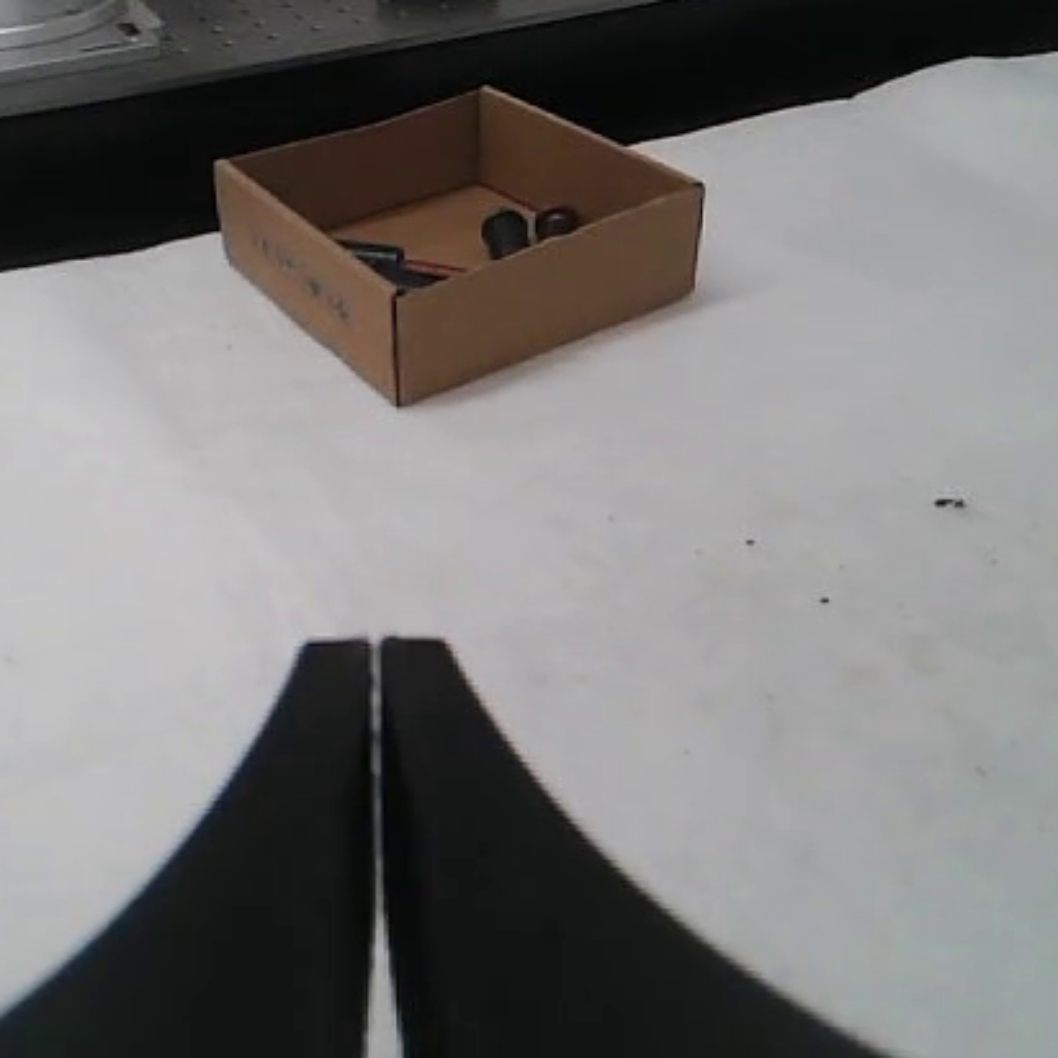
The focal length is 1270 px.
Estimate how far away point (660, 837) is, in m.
0.315
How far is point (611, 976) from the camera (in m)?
0.066
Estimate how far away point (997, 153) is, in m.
0.632
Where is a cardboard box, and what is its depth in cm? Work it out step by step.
Pixel: (536, 302)
Opposite edges: (266, 296), (693, 177)
Size in pixels = √((693 − 266)² + (296 − 177)²) = 443 px
True size ≈ 18.2 cm
Distance = focal length × true size / size in pixels = 1270 × 18.2 / 443 = 52.2 cm
